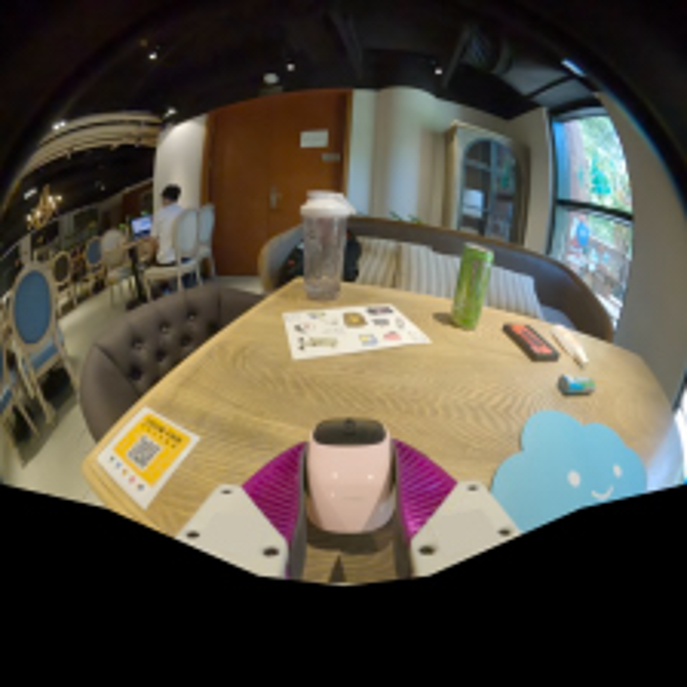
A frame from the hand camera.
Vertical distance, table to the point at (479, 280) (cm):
9.6
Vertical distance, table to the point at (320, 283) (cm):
3.8
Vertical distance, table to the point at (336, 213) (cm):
17.9
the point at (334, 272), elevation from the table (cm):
5.9
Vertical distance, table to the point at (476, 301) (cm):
5.5
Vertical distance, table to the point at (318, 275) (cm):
5.4
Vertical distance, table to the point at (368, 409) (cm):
0.0
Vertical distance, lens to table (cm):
20.3
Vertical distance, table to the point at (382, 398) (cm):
0.0
